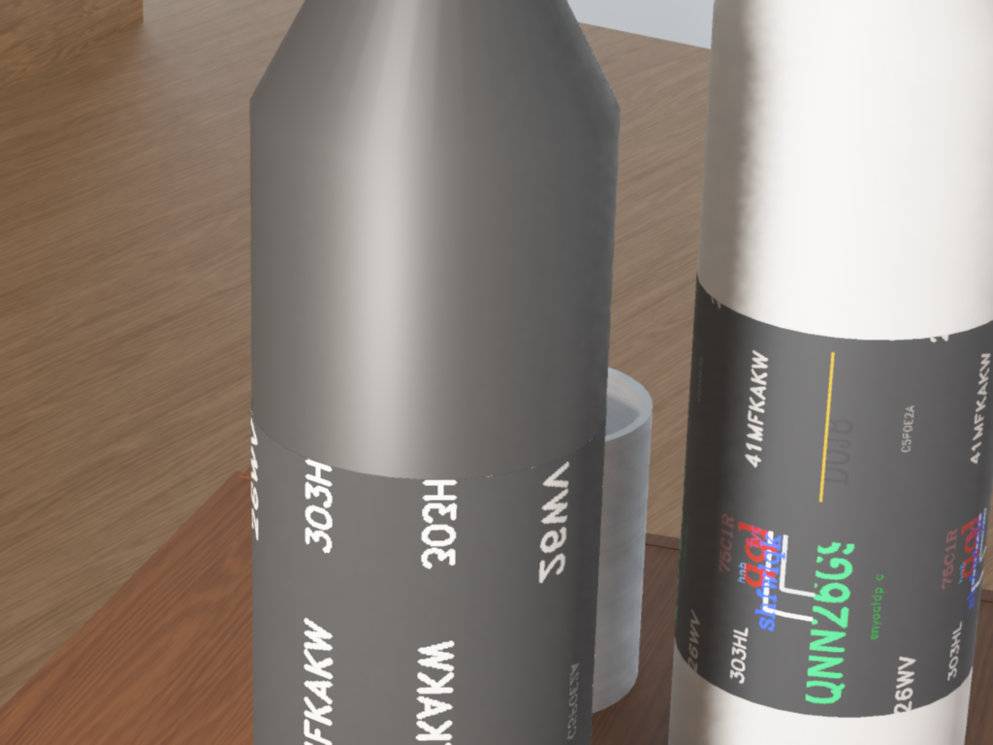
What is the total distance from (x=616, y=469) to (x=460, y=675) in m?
0.172

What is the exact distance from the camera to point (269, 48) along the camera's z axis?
18.705ft

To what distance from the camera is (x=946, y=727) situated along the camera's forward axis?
2.610 ft

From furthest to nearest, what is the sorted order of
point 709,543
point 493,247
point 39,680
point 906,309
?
point 39,680 > point 709,543 > point 906,309 > point 493,247

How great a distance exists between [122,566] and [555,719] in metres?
2.891

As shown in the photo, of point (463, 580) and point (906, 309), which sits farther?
point (906, 309)

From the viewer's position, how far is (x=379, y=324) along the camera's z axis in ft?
2.067

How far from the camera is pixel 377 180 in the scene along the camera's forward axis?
2.024 ft

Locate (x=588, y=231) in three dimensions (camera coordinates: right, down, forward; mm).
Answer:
(21, -33, 640)

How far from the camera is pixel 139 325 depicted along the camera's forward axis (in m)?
4.286

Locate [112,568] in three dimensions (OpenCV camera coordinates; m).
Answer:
(-0.490, 0.251, 3.524)

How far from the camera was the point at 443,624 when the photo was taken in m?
0.659

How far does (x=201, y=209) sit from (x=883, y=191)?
4124mm

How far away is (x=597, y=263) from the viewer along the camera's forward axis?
0.649 m

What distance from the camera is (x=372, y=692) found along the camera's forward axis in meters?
0.667

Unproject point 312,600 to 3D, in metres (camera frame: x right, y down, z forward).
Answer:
(-0.044, 0.055, 0.666)

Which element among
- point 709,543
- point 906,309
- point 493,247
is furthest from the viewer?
point 709,543

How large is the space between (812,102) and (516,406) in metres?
0.130

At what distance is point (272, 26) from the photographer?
585.6 cm

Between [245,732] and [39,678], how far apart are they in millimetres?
74

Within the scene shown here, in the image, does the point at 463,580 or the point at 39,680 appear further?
the point at 39,680

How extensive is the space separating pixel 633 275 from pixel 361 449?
3921 mm

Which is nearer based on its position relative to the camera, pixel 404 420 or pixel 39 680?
pixel 404 420
